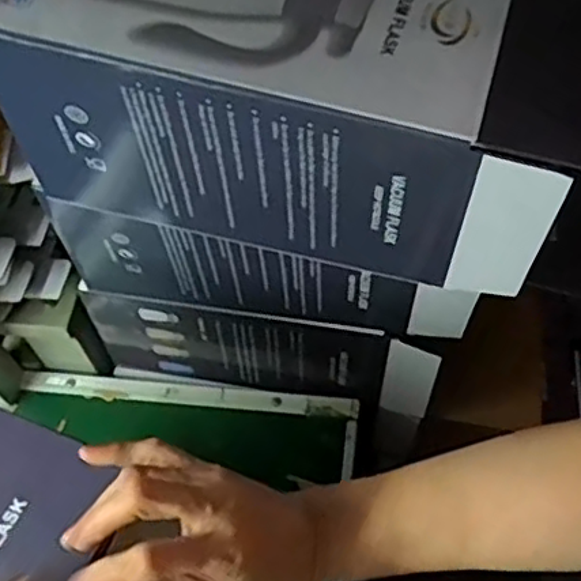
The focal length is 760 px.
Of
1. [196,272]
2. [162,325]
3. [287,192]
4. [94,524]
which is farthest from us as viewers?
[162,325]

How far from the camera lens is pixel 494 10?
38.1 centimetres

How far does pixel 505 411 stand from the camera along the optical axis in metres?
0.745

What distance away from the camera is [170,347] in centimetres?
71.9

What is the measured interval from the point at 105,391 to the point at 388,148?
1.551ft

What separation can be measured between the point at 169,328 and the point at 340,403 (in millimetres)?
173

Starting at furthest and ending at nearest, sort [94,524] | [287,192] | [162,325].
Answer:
[162,325] > [287,192] > [94,524]

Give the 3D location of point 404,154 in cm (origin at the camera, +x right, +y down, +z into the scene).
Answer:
(5.5, -6.6, 36.3)

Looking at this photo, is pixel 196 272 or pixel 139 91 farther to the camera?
pixel 196 272

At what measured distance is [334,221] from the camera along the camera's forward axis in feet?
1.436

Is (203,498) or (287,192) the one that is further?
(287,192)

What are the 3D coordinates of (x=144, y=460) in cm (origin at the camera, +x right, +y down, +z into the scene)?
(-7.8, 9.2, 42.2)

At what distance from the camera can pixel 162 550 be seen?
35.7 cm

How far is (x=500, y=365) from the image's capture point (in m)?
0.728

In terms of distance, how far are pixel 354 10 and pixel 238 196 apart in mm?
123

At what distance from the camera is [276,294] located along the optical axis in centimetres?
59.4

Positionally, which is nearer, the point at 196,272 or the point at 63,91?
the point at 63,91

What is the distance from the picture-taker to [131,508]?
37.0 cm

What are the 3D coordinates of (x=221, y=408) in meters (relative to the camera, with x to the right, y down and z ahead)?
(-0.064, 0.111, 0.725)

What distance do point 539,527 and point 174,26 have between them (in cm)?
31.8

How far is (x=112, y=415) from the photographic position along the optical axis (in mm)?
735

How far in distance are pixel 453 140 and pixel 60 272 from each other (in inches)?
16.59

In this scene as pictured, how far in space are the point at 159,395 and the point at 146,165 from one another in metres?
0.343
